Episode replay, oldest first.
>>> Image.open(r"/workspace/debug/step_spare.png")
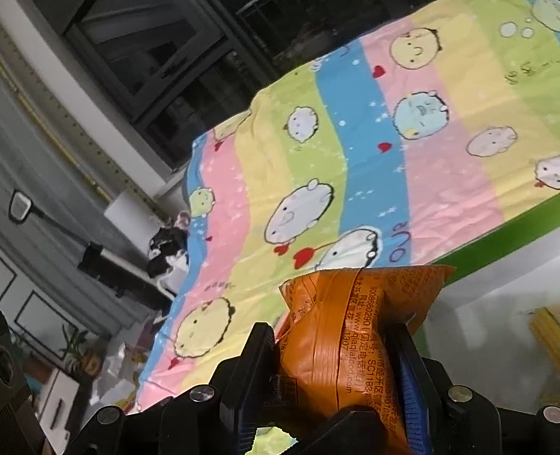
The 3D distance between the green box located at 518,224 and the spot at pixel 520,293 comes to 7 centimetres.
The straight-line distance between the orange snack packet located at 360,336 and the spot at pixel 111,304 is 232 centimetres.
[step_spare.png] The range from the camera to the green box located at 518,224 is 21 centimetres.
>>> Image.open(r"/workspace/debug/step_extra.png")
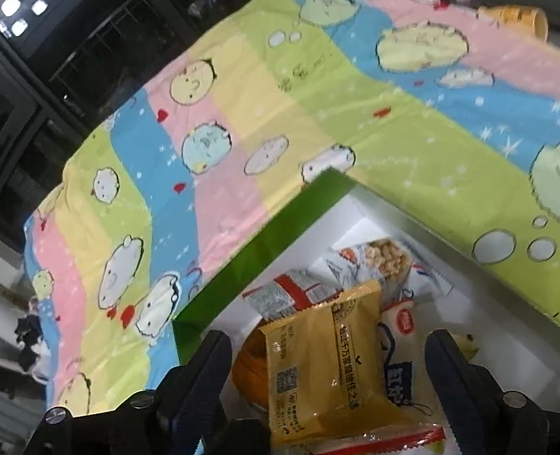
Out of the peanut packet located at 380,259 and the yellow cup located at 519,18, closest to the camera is the peanut packet.
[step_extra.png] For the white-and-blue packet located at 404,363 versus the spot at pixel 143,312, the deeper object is the spot at pixel 143,312.
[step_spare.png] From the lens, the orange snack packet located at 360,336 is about 9 centimetres away.
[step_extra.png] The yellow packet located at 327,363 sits 15 centimetres from the camera.
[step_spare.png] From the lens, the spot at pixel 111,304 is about 202 centimetres away.
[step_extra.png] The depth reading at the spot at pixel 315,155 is 42 centimetres.
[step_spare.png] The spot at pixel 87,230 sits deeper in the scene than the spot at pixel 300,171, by 91 centimetres.
